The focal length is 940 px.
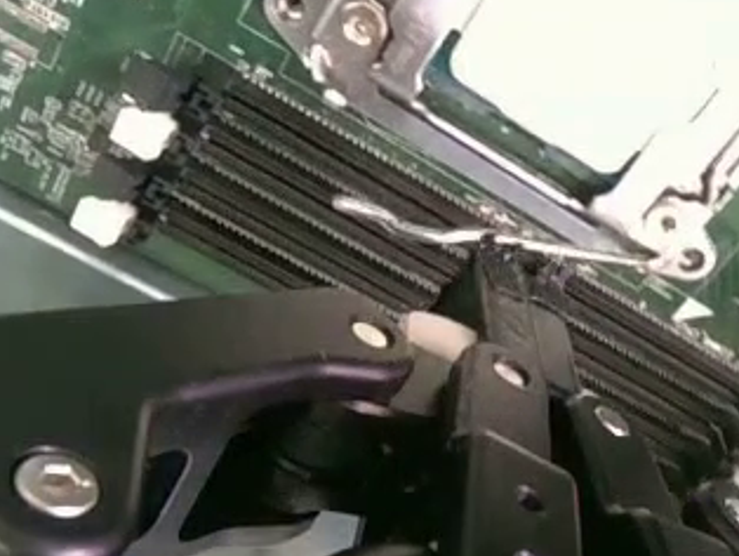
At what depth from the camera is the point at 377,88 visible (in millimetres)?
177

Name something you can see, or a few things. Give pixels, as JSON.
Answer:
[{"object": "thin wire lever", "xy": [464, 234]}]

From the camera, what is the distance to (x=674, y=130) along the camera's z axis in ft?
0.561

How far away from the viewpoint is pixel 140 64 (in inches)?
6.57

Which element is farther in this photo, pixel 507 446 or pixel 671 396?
pixel 671 396

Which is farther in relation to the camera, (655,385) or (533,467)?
(655,385)

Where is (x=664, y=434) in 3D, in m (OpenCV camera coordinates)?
(0.068, 0.036, 0.210)

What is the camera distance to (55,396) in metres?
0.078

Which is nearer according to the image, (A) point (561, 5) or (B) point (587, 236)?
(A) point (561, 5)

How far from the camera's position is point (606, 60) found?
165 mm

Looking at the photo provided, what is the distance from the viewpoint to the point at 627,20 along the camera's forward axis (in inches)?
6.37

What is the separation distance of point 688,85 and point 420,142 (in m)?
0.051

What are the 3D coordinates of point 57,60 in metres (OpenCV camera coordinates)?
(-0.058, -0.041, 0.184)

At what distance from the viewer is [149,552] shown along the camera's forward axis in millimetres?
93

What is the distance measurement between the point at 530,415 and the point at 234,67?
0.100 meters

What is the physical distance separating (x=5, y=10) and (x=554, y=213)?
0.110 m

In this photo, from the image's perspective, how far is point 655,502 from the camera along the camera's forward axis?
10.4cm

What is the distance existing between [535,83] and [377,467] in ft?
0.283
